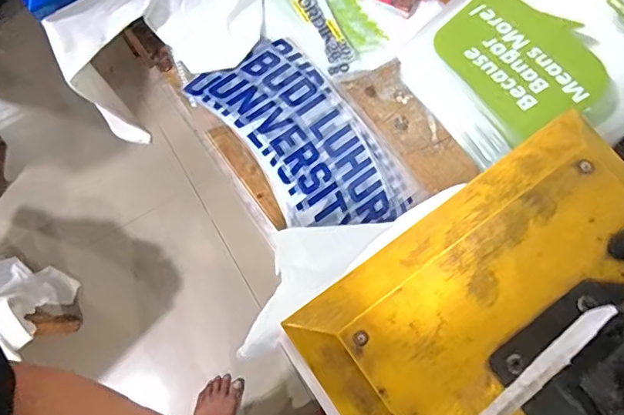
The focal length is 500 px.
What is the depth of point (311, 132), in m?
0.71
